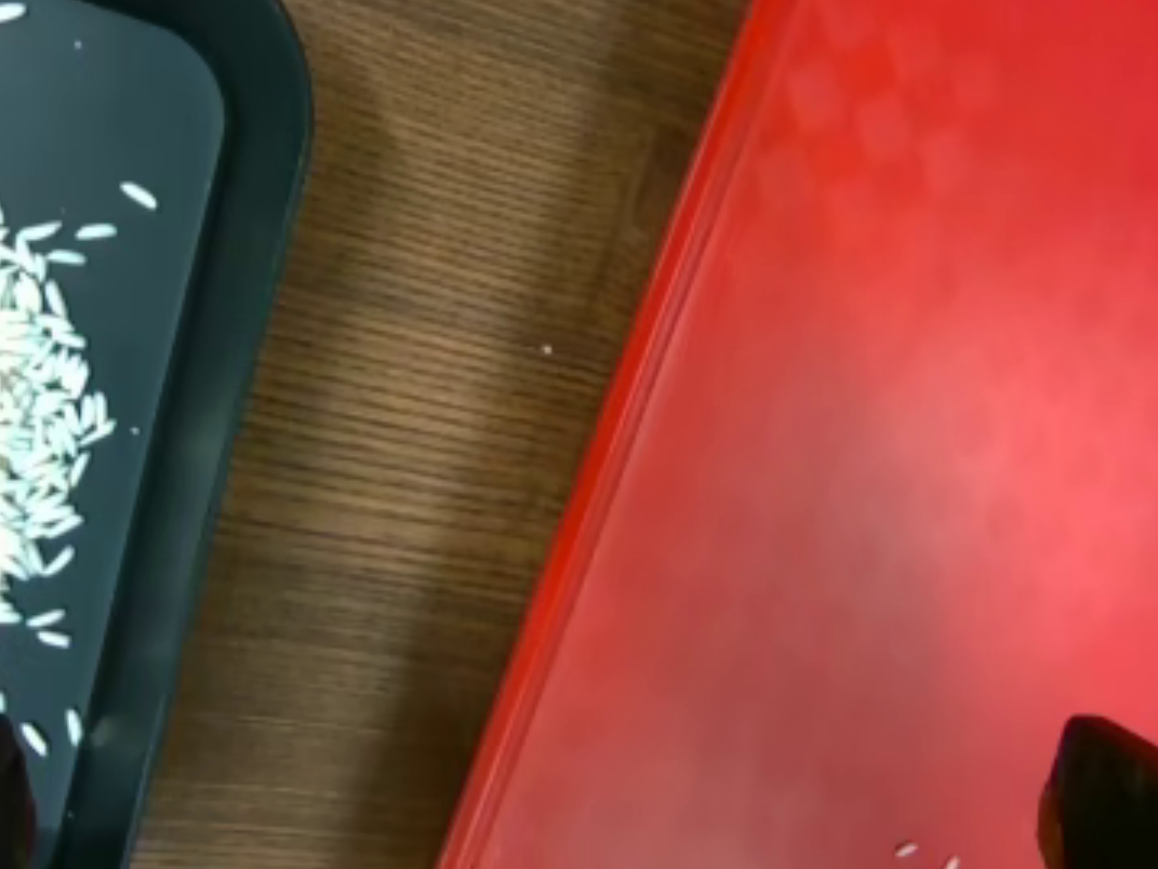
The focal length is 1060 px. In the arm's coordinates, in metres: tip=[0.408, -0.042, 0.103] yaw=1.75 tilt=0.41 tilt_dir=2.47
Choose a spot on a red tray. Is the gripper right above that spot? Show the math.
Red tray: pixel (1088, 432)
Going straight down, the gripper lands at: (356, 466)
Error right in the picture ≈ 0.176 m
Error up in the picture ≈ -0.002 m
Picture right, in the arm's axes = (cos(yaw), sin(yaw)) = (cos(1.75), sin(1.75)) = (-0.178, 0.984)
Picture up, in the arm's axes = (-sin(yaw), cos(yaw)) = (-0.984, -0.178)
Move = error right × picture right + error up × picture up = 0.176 × (-0.178, 0.984) + (-0.002) × (-0.984, -0.178) = (-0.029, 0.174) m
Goal = tip + move = (0.408, -0.042) + (-0.029, 0.174) = (0.379, 0.132) m
Distance to move = √((-0.029)² + 0.174²) = 0.176 m
Lined up (within 0.02 m)? 0.176 ≥ 0.02, so no
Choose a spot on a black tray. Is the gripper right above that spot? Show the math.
Black tray: pixel (144, 82)
Going straight down, the gripper lands at: (356, 466)
Error right in the picture ≈ -0.034 m
Error up in the picture ≈ 0.069 m
Picture right, in the arm's axes = (cos(yaw), sin(yaw)) = (cos(1.75), sin(1.75)) = (-0.178, 0.984)
Picture up, in the arm's axes = (-sin(yaw), cos(yaw)) = (-0.984, -0.178)
Move = error right × picture right + error up × picture up = -0.034 × (-0.178, 0.984) + 0.069 × (-0.984, -0.178) = (-0.062, -0.046) m
Goal = tip + move = (0.408, -0.042) + (-0.062, -0.046) = (0.346, -0.088) m
Distance to move = √((-0.062)² + (-0.046)²) = 0.077 m
Lined up (within 0.02 m)? 0.077 ≥ 0.02, so no
